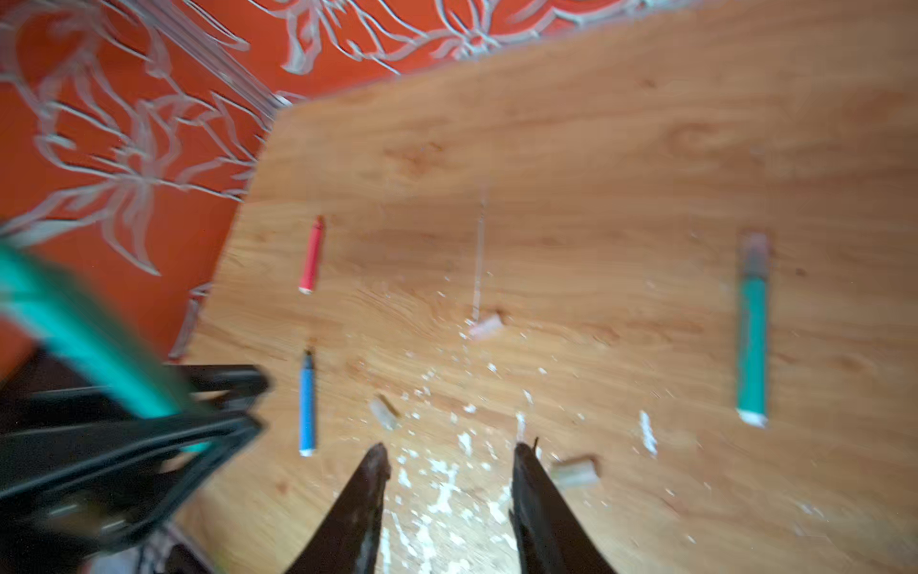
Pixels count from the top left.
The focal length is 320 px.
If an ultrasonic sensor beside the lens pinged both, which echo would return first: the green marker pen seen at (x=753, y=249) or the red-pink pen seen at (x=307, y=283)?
the green marker pen
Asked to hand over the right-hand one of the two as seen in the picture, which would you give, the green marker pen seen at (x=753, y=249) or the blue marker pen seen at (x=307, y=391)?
the green marker pen
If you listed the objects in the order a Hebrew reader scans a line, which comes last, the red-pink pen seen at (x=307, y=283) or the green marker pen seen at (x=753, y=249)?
the red-pink pen
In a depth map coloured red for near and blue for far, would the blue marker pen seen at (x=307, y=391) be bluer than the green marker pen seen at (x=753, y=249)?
yes
